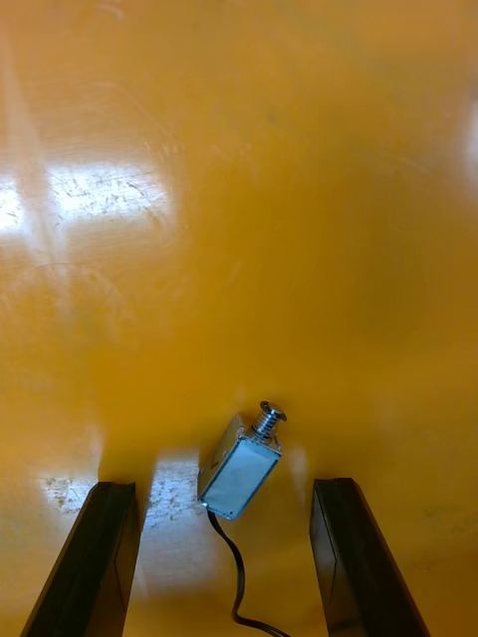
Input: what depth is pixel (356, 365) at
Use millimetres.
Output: around 94 mm
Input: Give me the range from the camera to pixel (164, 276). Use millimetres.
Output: around 86 mm
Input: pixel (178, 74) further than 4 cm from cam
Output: yes
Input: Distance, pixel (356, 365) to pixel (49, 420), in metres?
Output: around 0.075 m
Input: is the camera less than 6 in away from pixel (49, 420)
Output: yes
